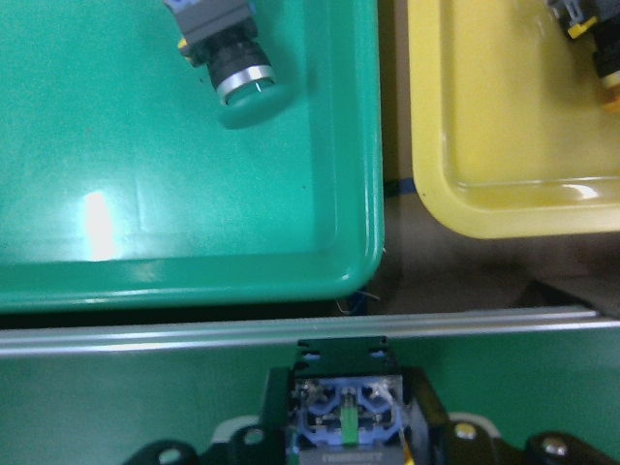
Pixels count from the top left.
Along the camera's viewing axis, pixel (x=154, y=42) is 23 cm out.
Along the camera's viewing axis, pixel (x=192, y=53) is 21 cm out.
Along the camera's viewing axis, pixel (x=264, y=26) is 23 cm out.
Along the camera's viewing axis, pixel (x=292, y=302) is 23 cm out.
